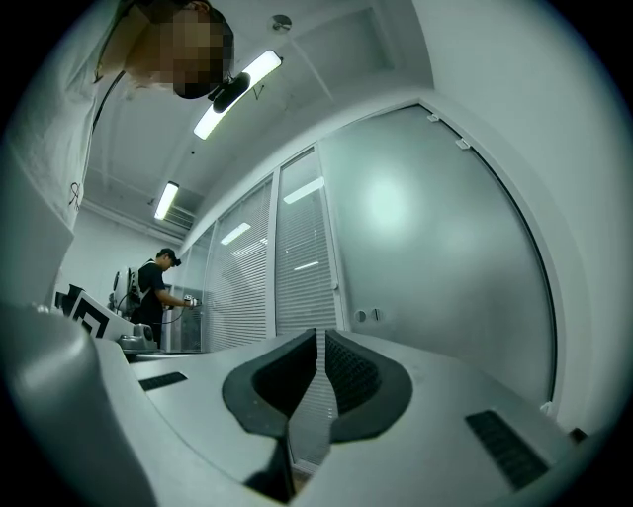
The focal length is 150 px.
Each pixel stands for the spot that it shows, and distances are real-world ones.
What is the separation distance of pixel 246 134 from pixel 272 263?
2288mm

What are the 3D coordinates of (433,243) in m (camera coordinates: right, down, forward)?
(0.436, -0.040, 0.483)

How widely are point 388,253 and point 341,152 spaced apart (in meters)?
0.75

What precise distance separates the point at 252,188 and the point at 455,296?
5.567ft

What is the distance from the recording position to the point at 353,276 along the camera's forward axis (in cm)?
61.4

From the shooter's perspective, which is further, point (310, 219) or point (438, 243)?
point (310, 219)

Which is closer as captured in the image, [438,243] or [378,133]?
[438,243]

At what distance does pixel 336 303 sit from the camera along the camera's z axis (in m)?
0.61

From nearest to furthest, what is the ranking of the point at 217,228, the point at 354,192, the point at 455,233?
the point at 455,233
the point at 354,192
the point at 217,228

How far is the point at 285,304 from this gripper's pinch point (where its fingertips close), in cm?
71.8

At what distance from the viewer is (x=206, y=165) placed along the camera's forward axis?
83.20 inches

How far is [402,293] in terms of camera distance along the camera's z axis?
0.50 metres

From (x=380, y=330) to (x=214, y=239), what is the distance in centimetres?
192.3

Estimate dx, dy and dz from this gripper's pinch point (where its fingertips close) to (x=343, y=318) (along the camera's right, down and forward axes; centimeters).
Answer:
(10.9, 20.9, 46.5)

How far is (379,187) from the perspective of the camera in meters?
0.67

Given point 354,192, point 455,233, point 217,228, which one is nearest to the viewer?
point 455,233

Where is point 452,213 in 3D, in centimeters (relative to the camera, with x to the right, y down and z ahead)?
(53.3, -16.0, 46.6)

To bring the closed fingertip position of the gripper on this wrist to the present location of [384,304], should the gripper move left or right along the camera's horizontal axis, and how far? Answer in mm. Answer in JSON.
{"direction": "right", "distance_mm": 254}

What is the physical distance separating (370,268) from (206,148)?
119.88 inches

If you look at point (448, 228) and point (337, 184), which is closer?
point (448, 228)

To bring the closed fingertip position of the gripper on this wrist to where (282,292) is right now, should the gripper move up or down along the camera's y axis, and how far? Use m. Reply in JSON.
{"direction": "down", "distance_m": 0.164}

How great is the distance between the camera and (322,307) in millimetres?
644

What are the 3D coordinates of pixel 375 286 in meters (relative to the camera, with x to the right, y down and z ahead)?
(0.222, 0.129, 0.555)

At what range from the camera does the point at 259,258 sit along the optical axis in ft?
3.29

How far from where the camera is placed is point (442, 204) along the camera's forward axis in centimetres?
49.6

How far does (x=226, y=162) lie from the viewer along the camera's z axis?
2172mm

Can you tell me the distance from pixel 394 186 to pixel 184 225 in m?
4.02
